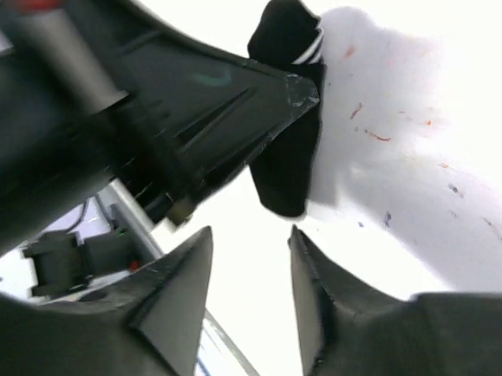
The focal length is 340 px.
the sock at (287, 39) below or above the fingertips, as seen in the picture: above
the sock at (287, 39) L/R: right
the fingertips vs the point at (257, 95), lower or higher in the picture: lower
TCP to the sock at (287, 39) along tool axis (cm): 7.6
